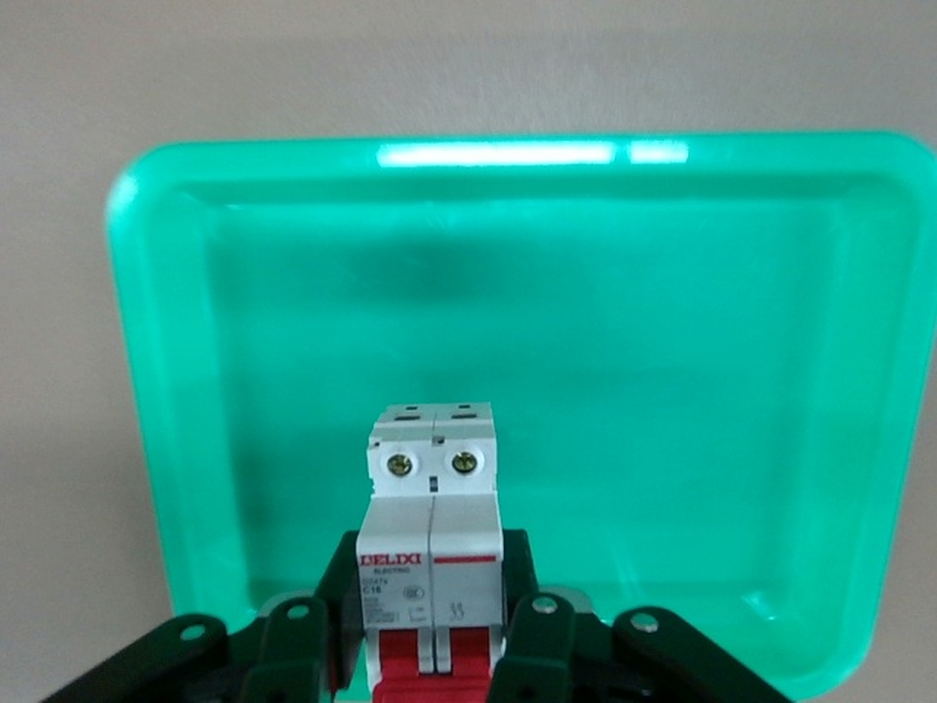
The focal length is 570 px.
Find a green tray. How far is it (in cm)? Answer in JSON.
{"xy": [688, 321], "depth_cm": 25.6}
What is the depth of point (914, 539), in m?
0.285
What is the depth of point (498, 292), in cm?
25.4
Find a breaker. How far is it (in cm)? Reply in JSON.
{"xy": [431, 542], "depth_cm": 13.9}
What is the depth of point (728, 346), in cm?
25.9
